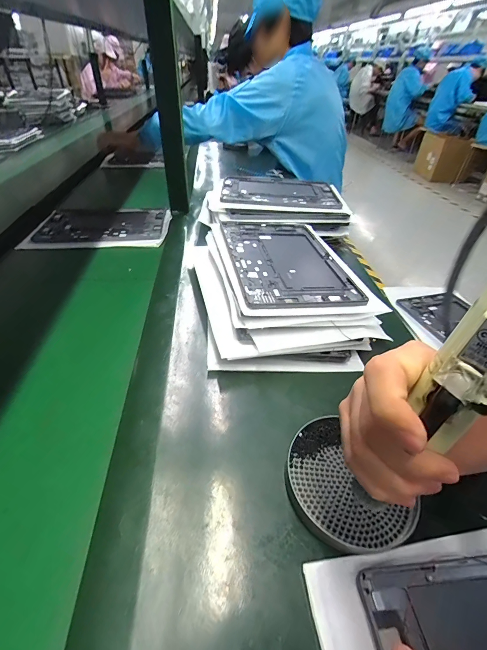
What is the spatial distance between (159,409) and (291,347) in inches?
6.71

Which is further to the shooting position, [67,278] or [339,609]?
[67,278]

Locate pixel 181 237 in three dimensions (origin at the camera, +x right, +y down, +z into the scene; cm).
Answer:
(-12.7, -17.7, 62.3)

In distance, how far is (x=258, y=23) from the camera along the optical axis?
0.85 meters

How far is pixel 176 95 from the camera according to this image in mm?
565

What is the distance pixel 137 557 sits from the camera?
0.23 metres

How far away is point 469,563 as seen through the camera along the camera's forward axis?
24.2cm

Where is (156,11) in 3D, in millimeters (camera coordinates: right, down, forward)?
(-139, -501, 490)

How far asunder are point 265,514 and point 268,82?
107.6cm

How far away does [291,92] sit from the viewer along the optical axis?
89.4 cm

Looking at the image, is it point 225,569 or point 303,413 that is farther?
point 303,413

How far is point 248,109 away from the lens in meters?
0.90

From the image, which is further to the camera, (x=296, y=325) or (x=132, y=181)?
(x=132, y=181)

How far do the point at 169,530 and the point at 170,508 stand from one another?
16 millimetres

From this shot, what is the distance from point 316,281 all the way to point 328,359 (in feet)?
0.38

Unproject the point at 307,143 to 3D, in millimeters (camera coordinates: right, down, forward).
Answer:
(203, -578, 979)

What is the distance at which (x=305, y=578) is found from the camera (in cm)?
22.8

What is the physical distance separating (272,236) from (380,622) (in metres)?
0.50

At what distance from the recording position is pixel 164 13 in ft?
1.61

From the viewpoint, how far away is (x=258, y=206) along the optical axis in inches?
24.61

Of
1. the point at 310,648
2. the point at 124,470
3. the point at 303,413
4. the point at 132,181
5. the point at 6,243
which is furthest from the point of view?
the point at 132,181

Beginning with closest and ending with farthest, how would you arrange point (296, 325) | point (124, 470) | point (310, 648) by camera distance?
1. point (310, 648)
2. point (124, 470)
3. point (296, 325)
